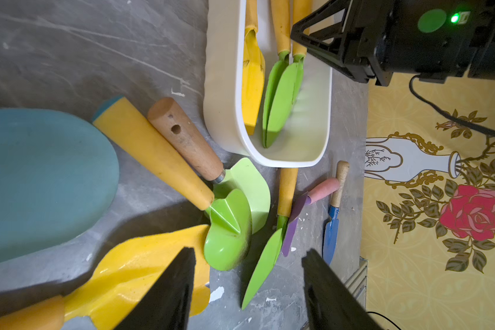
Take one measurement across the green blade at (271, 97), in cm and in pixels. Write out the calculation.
Physical span ≈ 9.8 cm
Edge pixels: (262, 133), (283, 51)
Apparent span = √((283 − 262)² + (133 − 51)²) = 85 px
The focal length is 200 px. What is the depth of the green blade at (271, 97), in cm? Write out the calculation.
Distance from the camera = focal length × physical span / apparent span = 200 × 9.8 / 85 = 23.1 cm
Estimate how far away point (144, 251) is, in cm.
14.9
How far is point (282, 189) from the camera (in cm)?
26.4
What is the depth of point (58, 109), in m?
0.123
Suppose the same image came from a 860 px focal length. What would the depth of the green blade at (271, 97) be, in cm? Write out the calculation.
Distance from the camera = focal length × physical span / apparent span = 860 × 9.8 / 85 = 99.2 cm
